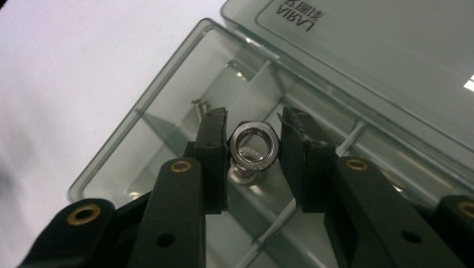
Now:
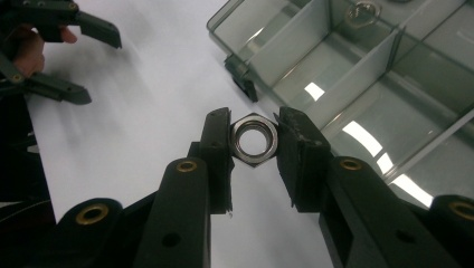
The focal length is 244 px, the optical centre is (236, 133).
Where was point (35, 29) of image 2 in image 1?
out of view
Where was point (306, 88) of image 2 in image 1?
hidden
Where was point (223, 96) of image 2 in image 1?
hidden
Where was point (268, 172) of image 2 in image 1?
out of view
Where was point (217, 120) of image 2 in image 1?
on the gripper
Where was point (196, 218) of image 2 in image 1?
on the gripper
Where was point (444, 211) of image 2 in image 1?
on the gripper
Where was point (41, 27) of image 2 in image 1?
out of view
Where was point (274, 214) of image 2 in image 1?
out of view
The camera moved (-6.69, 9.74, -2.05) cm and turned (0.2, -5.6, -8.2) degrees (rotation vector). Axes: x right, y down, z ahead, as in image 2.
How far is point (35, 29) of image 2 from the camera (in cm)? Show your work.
Match in image 1: out of view, so can't triangulate
Depth by eye ≈ 24.0 cm
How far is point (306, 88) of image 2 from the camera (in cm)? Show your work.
Match in image 1: hidden, so can't triangulate
Depth by eye ≈ 17.1 cm
